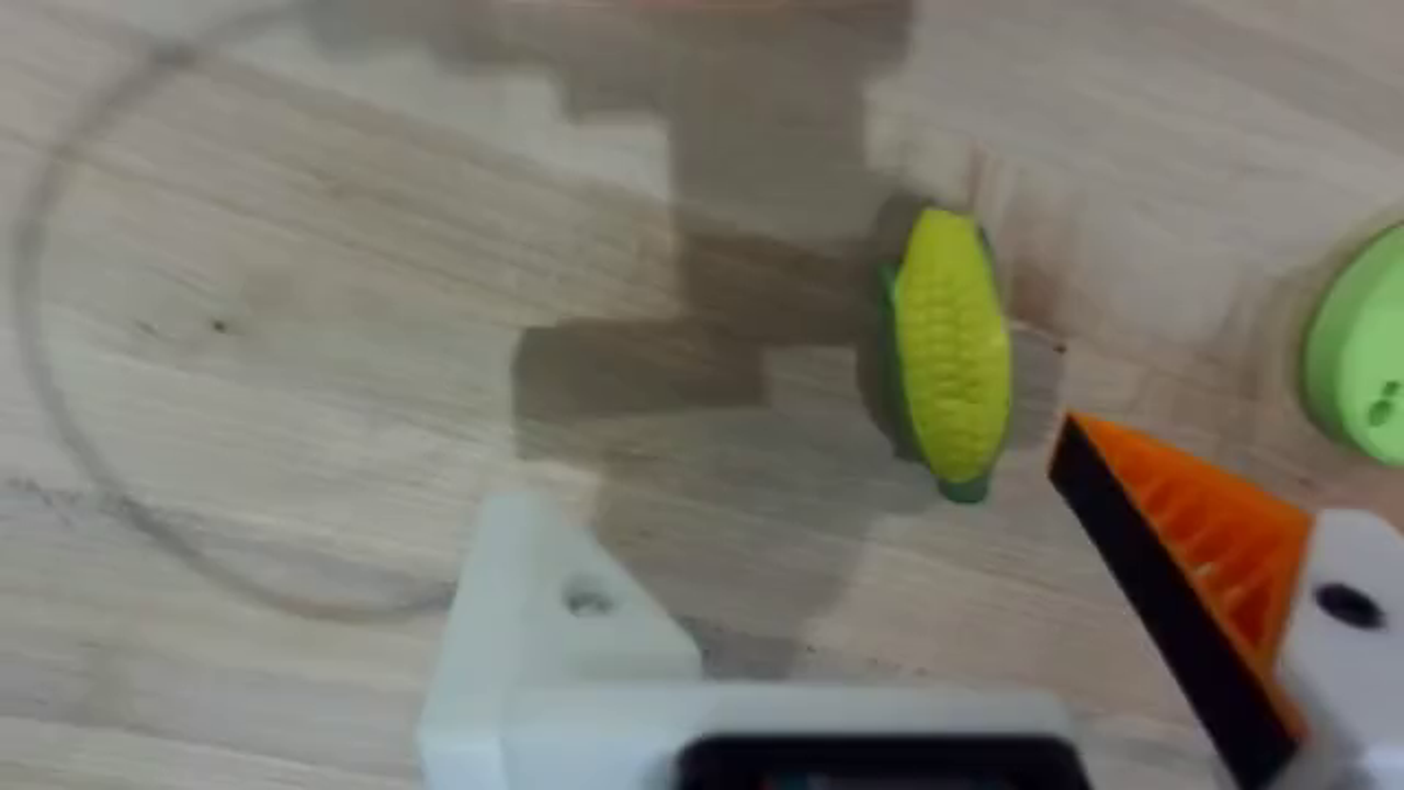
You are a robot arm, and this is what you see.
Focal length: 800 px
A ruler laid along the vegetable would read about 9.3cm.
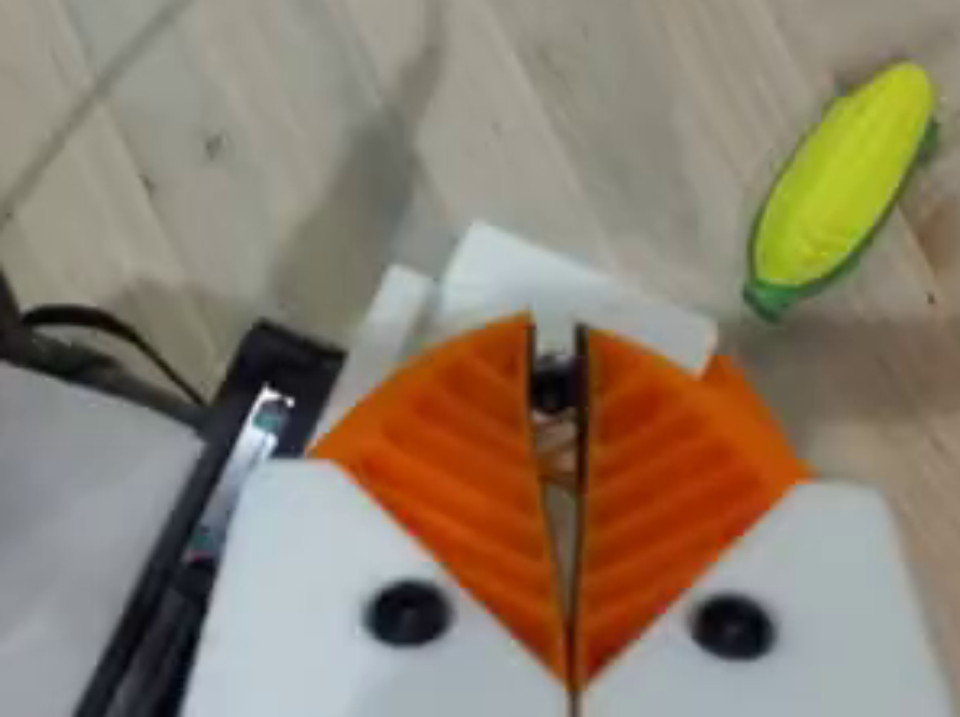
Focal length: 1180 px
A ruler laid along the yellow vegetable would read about 9.5cm.
